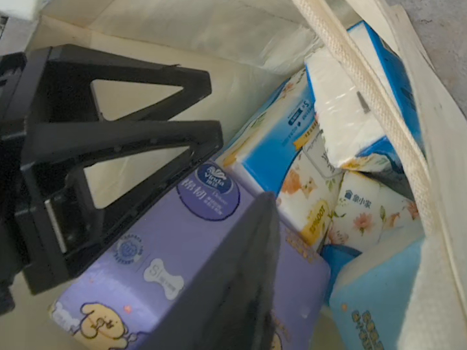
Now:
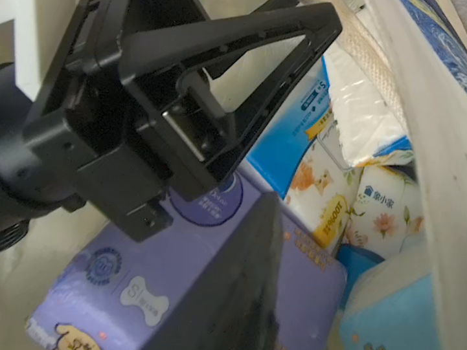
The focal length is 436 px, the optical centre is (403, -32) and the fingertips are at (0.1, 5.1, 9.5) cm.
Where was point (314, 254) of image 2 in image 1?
[302, 249]
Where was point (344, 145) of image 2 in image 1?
[329, 150]
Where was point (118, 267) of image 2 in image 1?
[141, 250]
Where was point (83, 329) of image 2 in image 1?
[109, 305]
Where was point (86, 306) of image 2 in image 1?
[114, 283]
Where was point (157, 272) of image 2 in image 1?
[172, 257]
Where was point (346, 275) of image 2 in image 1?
[329, 271]
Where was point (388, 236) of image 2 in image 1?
[367, 233]
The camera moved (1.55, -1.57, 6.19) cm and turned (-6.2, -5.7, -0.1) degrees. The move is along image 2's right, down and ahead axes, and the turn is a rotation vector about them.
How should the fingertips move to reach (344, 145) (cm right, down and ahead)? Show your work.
In image 1: (329, 150)
Lens distortion: small
Corrected for the turn = (329, 150) rotated by (6.2, 5.7, 0.1) degrees = (375, 95)
Parallax in y = 95 − 145 = -50 px
Pixels from centre = 95 − (-32) = 127 px
Depth = (focal length × move down − pixels from centre × move ahead) / parallax = (436 × (-1.57) − 127 × 6.19) / (-50) = (-684.52 − 786.13) / (-50) = -1470.65 / (-50) = 29.4 cm
Right of the camera ≈ -4.0 cm
Down from the camera ≈ 11.2 cm
From the fingertips = (right, down, depth) − fingertips = (-4.0, 11.2, 29.4) − (0.1, 5.1, 9.5) = (-4.1, 6.1, 19.9) cm
Between the fingers? no
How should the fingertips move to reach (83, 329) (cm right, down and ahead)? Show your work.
In image 1: (109, 305)
Lens distortion: small
Corrected for the turn = (109, 305) rotated by (6.2, 5.7, 0.1) degrees = (185, 219)
Parallax in y = 219 − 329 = -110 px
Pixels from centre = 219 − (-32) = 251 px
Depth = (focal length × move down − pixels from centre × move ahead) / parallax = (436 × (-1.57) − 251 × 6.19) / (-110) = (-684.52 − 1553.69) / (-110) = -2238.21 / (-110) = 20.3 cm
Right of the camera ≈ -14.9 cm
Down from the camera ≈ 15.8 cm
From the fingertips = (right, down, depth) − fingertips = (-14.9, 15.8, 20.3) − (0.1, 5.1, 9.5) = (-15.0, 10.7, 10.8) cm
Between the fingers? no
